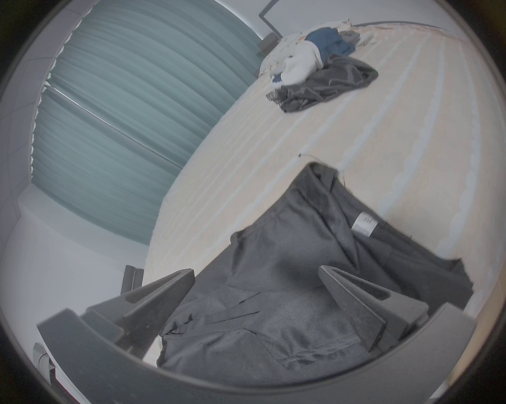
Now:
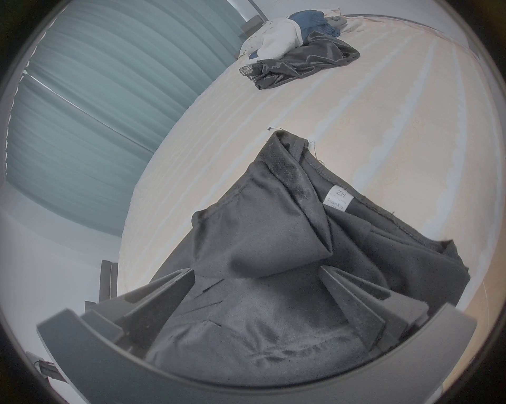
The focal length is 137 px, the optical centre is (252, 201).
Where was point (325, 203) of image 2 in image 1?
[353, 228]
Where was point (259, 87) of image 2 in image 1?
[285, 111]
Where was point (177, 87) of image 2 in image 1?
[202, 106]
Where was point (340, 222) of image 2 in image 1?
[365, 245]
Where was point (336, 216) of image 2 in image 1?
[363, 240]
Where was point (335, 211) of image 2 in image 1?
[362, 236]
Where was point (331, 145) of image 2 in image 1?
[358, 173]
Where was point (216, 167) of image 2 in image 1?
[250, 189]
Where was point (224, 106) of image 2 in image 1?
[252, 128]
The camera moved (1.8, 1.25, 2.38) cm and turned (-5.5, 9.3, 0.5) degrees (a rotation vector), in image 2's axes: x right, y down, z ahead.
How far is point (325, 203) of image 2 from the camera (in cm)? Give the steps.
In image 1: (353, 228)
Lens distortion: too large to triangulate
Depth by eye: about 10.7 cm
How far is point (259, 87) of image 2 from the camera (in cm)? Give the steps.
In image 1: (285, 111)
Lens distortion: too large to triangulate
Depth by eye: about 27.5 cm
